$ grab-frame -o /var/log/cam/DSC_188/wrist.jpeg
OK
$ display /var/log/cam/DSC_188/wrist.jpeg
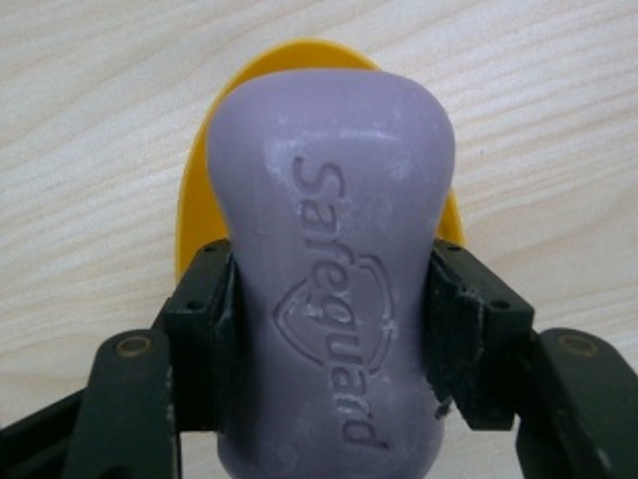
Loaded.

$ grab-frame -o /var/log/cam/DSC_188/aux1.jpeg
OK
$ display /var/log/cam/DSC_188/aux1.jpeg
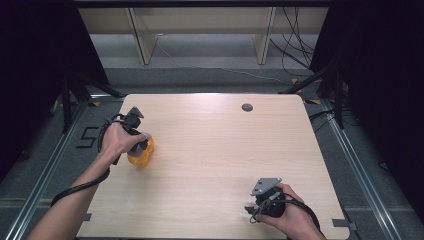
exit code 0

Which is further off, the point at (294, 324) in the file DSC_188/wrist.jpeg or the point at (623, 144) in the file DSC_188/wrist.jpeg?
the point at (623, 144) in the file DSC_188/wrist.jpeg
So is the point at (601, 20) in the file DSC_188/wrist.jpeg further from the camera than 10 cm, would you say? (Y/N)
Y
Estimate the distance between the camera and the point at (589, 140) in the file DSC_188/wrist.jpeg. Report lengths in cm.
17 cm
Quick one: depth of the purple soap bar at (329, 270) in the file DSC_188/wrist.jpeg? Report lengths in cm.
7 cm
